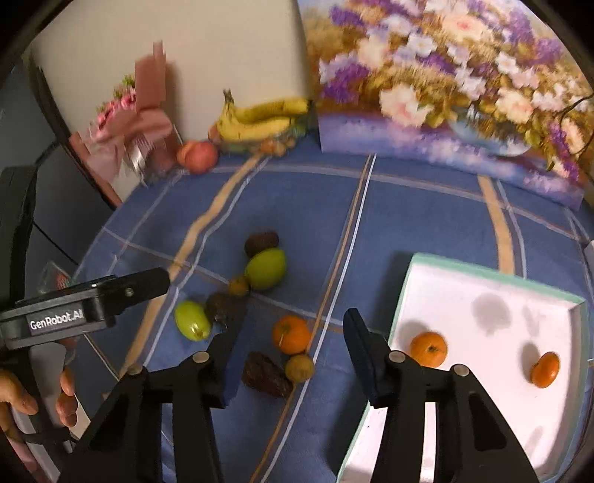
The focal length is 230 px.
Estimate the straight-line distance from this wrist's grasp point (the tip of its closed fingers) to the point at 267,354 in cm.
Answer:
10.4

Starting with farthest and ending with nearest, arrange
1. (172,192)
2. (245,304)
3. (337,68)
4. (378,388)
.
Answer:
(172,192), (337,68), (245,304), (378,388)

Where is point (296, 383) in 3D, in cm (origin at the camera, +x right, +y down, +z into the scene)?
(0.1, 11.8, 18.6)

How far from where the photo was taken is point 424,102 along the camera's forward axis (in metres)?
0.25

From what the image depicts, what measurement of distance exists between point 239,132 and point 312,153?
0.15 metres

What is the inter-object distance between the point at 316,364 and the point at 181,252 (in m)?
0.25

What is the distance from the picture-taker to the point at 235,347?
0.09 m

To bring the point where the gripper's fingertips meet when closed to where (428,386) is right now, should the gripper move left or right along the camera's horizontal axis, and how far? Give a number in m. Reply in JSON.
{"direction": "right", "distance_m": 0.046}

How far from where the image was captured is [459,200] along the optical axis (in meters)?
0.25

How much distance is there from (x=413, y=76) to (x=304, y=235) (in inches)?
11.72

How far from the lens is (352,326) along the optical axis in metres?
0.10

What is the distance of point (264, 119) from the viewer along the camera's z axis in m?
0.39

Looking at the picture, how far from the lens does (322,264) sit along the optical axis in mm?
251

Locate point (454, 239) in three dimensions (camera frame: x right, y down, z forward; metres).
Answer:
(0.189, -0.019, 0.223)

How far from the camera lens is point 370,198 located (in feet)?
0.95

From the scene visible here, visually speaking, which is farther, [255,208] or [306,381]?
[255,208]

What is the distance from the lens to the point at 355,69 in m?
0.26

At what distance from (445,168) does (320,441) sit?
1.343 ft

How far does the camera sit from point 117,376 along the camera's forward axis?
0.21 metres

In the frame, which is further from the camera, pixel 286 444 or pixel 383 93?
pixel 383 93

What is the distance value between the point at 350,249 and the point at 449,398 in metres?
0.21

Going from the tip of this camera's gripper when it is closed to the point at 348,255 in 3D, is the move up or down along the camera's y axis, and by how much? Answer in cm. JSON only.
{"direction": "up", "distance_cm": 3.6}

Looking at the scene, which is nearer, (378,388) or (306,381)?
(378,388)

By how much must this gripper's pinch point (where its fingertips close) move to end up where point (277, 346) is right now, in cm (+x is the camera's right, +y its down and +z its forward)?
(-1.8, 4.4, 6.2)

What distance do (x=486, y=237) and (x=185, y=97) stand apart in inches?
28.19

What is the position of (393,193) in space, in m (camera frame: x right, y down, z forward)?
(0.134, -0.085, 0.286)

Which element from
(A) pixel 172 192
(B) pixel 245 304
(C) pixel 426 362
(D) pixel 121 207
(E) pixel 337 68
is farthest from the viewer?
(D) pixel 121 207
